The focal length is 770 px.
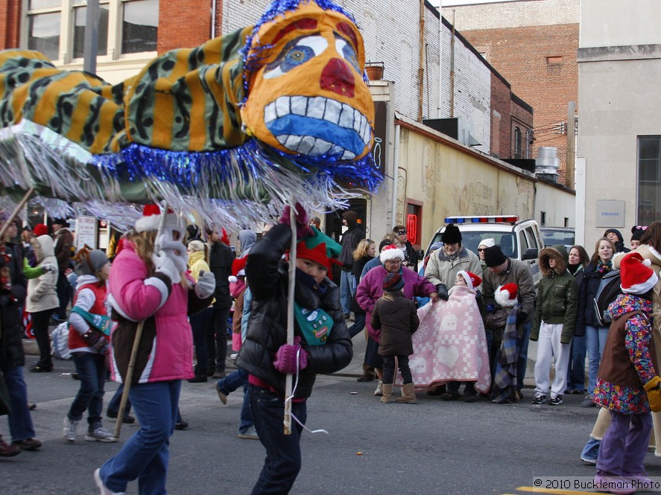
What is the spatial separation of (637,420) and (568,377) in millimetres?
4791

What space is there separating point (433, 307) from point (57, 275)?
5.24 metres

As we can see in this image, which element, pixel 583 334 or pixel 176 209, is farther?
pixel 583 334

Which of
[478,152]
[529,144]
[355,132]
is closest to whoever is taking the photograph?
[355,132]

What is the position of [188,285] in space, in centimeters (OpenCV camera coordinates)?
(-94, 25, 504)

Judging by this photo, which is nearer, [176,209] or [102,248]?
[176,209]

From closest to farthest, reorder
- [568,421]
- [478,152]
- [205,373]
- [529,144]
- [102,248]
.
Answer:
[568,421] < [205,373] < [102,248] < [478,152] < [529,144]

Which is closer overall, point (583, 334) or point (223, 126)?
point (223, 126)

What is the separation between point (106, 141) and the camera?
4.87 metres

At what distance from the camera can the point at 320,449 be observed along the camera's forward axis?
268 inches

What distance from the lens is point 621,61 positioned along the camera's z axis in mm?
14229

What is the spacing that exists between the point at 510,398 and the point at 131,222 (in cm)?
587

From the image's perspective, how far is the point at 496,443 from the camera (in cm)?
722

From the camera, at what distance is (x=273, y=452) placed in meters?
4.22

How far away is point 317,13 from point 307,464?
371 centimetres

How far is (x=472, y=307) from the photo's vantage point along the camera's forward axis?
955cm

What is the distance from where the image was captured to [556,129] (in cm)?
4445

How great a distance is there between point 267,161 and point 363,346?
31.4ft

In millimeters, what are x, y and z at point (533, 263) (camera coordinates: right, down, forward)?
(3946, 318, 14881)

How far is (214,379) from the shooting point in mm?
10690

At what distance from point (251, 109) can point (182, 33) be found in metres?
12.7

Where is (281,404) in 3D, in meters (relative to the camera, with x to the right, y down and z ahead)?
(-0.27, 0.88, 4.28)

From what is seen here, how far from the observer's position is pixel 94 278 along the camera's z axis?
684 cm
